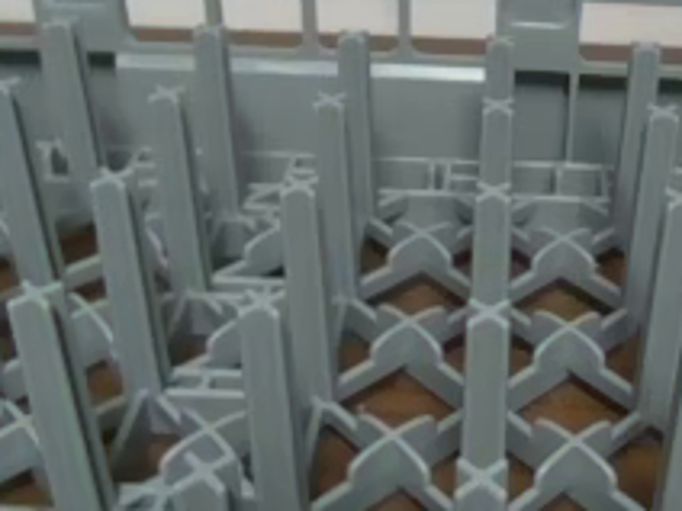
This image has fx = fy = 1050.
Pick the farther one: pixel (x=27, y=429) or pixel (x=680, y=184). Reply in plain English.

Looks like pixel (x=680, y=184).

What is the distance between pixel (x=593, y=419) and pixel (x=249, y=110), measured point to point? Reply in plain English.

Looks like 21 cm.

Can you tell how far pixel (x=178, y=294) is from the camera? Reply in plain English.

It's about 38 cm away.

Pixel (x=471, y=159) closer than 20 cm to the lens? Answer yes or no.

no

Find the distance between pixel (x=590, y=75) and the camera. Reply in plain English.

It's roughly 43 cm from the lens.

